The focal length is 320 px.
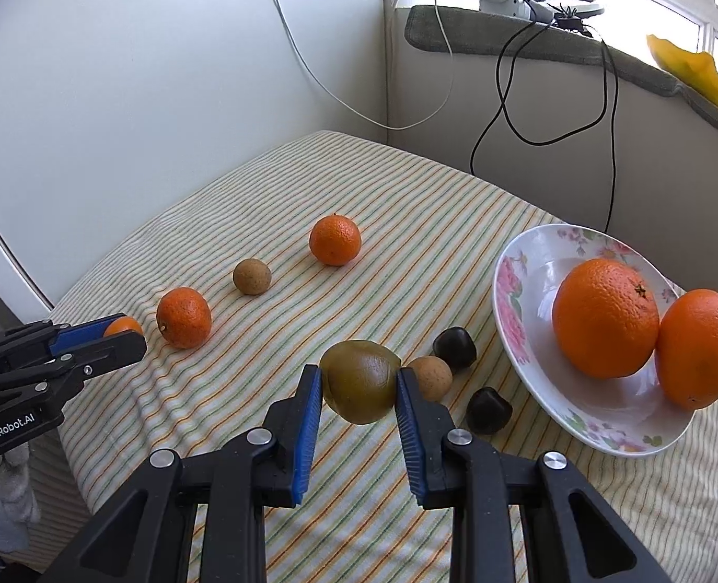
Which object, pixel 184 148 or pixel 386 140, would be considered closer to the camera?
pixel 184 148

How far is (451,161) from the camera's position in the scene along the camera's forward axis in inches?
19.67

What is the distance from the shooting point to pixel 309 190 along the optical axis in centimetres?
30.6

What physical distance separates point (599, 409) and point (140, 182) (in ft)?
1.43

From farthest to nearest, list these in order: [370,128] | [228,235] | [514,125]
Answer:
1. [370,128]
2. [514,125]
3. [228,235]

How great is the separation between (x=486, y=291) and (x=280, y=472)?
18.6cm

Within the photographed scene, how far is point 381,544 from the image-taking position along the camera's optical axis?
0.11 meters

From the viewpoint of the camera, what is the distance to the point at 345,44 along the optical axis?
0.38 meters

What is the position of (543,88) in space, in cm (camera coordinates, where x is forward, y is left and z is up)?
(31.8, -25.0, 27.6)

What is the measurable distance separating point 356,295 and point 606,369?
6.42 inches

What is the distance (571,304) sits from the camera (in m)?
0.15

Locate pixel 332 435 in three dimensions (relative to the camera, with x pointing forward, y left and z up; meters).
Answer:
(0.149, 0.013, -0.072)

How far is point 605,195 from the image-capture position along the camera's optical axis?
34.9cm

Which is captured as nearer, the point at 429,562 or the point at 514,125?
the point at 429,562

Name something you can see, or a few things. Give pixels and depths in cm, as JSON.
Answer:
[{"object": "green-brown fruit", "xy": [361, 381], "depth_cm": 10.4}, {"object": "tan round fruit", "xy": [434, 377], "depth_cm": 15.0}, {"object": "floral plate", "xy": [515, 299], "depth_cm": 17.6}]

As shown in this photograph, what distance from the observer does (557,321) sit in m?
0.16

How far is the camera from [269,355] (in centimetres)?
18.4

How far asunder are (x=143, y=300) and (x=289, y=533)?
20.1 centimetres
